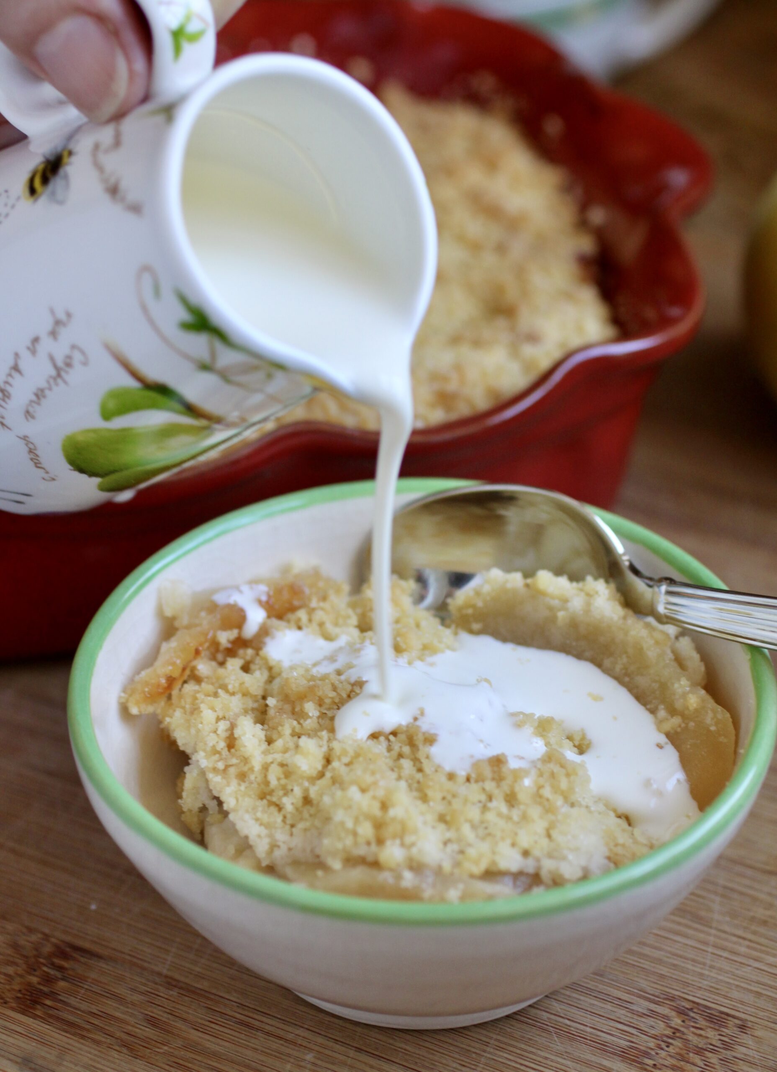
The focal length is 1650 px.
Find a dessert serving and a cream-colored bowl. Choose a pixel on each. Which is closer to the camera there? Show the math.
Dessert serving: at (450, 746), depth ≈ 32.2 cm
Cream-colored bowl: at (369, 931), depth ≈ 27.8 cm
Comparison: 27.8 < 32.2
Closer: cream-colored bowl
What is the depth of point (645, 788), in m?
0.324
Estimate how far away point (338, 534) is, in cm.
38.6
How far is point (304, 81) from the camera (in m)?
0.297
